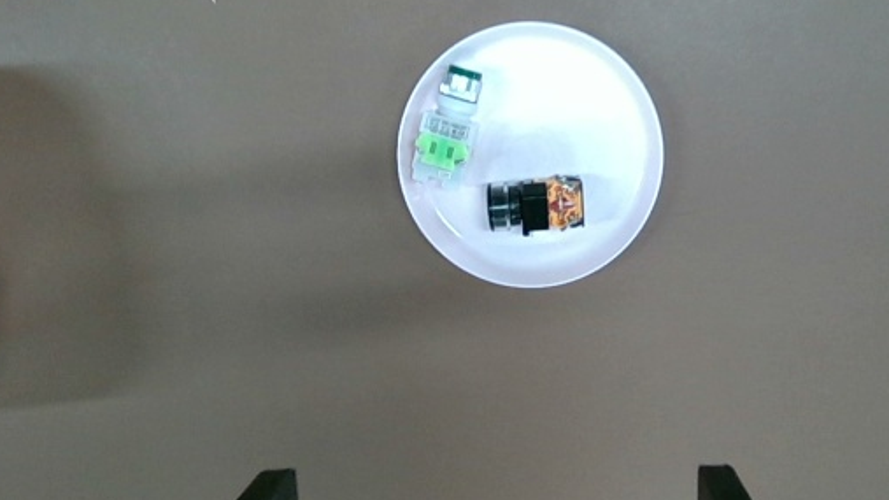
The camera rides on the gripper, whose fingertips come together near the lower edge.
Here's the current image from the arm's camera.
- TCP vertical move in camera frame for the plate at <567, 107>: up
- the plate at <567, 107> camera distance: 18.8 inches
- lateral correction for the plate at <567, 107>: right 1.2 inches
